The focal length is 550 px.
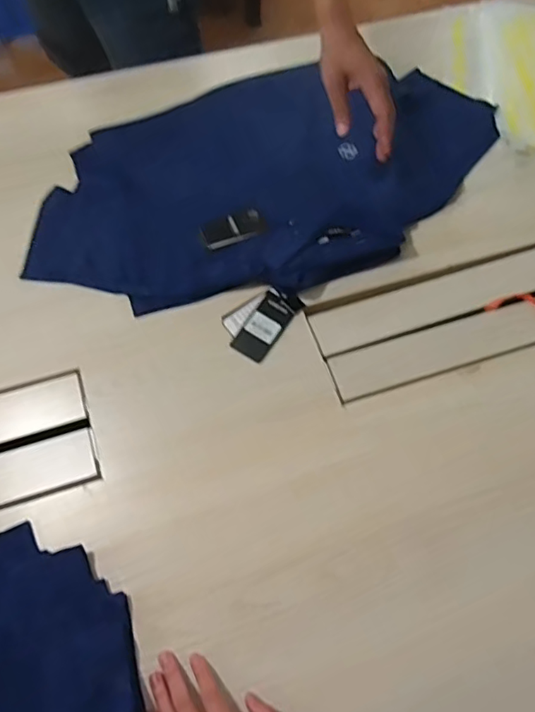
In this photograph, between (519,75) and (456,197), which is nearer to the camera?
(456,197)

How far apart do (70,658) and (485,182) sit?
82.4 centimetres

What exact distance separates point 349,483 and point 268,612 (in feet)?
0.561

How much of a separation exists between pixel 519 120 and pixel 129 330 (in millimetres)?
700

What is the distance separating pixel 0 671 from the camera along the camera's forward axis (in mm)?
509

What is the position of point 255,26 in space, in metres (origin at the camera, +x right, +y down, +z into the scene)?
(-0.047, -1.248, 2.088)

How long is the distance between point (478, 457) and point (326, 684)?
315mm

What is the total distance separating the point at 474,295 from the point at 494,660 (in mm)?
443

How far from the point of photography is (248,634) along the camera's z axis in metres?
0.577

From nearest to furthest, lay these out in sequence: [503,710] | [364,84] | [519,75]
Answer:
[503,710], [364,84], [519,75]

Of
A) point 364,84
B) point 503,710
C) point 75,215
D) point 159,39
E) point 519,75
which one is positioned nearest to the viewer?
point 503,710

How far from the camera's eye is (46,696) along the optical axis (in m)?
0.503

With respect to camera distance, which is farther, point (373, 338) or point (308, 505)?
point (373, 338)

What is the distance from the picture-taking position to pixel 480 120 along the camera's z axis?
0.892m

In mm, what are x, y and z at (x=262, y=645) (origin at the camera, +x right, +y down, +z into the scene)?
(-5, 300, 572)

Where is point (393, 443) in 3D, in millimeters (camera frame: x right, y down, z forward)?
(156, 108, 684)

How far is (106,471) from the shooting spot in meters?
0.644

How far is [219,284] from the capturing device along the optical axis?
0.748m

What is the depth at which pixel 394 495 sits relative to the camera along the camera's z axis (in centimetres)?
66.2

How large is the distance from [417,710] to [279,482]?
0.271 metres

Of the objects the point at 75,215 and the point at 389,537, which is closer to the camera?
the point at 389,537

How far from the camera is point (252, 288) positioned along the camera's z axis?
29.46 inches

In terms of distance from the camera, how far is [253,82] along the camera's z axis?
34.47 inches
